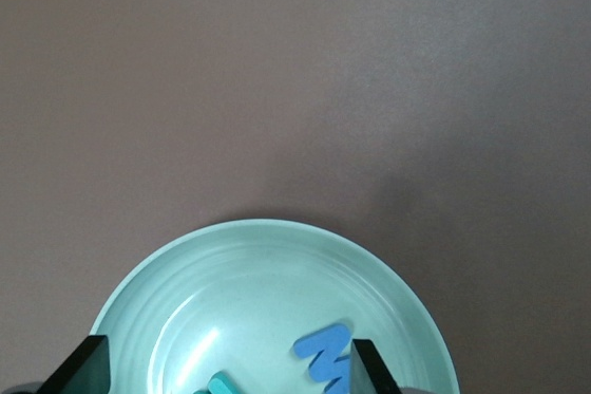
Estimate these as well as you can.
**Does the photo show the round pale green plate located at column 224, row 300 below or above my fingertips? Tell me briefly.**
The round pale green plate located at column 224, row 300 appears above the fingertips in the photo.

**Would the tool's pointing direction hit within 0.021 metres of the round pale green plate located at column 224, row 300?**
yes

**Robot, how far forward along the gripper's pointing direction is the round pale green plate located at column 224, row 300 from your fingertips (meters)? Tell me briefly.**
0.07 metres in the pointing direction.

